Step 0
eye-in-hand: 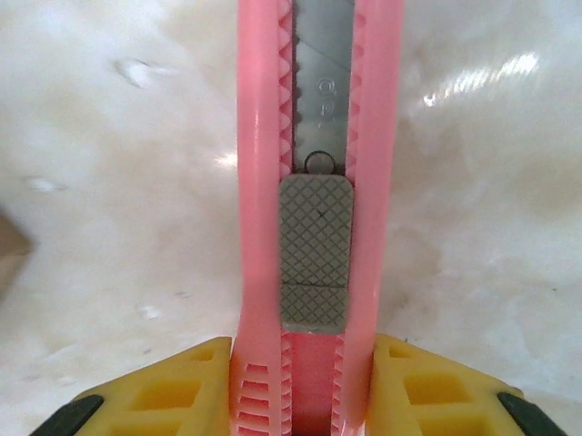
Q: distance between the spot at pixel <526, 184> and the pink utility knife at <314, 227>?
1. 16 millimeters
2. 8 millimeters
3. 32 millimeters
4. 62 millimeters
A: 4
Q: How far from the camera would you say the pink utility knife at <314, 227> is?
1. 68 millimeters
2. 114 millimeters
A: 1
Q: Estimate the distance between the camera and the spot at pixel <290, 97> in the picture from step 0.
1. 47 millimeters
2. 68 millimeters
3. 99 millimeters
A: 2
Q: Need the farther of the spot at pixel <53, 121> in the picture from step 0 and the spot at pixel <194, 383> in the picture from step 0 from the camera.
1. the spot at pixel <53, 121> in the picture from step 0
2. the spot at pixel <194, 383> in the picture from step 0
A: 1
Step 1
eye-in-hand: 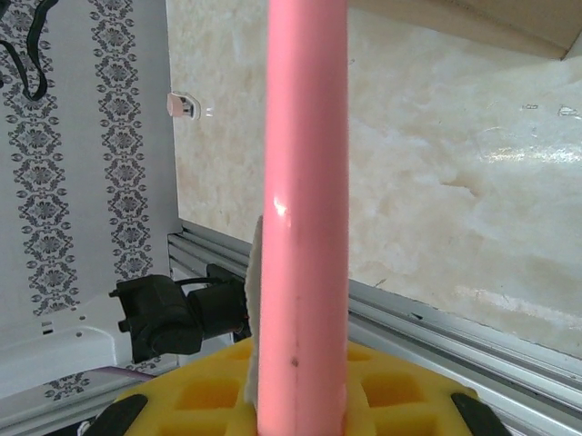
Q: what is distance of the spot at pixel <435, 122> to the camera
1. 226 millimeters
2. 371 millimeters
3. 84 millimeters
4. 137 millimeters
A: 1
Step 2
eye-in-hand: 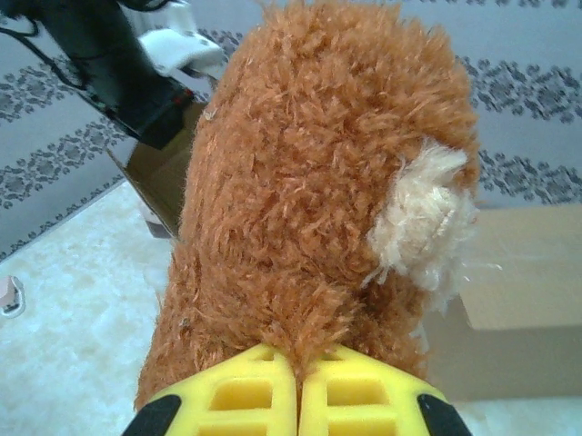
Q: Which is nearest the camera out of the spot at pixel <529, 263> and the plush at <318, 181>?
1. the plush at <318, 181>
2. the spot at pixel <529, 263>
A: 1
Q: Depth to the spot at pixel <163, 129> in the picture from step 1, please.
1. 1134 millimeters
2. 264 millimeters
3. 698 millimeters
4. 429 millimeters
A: 3
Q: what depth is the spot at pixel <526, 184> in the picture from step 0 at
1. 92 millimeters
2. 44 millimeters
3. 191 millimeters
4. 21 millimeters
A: 1
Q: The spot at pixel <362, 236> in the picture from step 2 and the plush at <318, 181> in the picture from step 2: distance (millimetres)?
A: 16 millimeters.
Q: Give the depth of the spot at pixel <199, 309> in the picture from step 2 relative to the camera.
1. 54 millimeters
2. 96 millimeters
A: 2
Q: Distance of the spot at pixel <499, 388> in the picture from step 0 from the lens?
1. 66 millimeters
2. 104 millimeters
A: 1
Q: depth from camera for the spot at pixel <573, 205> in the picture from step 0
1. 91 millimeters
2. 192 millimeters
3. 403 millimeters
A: 1
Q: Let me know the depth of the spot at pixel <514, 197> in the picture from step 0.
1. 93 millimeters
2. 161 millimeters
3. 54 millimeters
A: 1
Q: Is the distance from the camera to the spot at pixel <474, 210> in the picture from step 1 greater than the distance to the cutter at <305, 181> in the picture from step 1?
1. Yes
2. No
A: 1
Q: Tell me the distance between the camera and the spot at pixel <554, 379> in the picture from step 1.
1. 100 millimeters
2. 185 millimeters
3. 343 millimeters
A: 2
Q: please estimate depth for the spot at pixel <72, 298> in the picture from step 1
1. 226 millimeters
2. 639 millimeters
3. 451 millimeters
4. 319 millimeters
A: 2
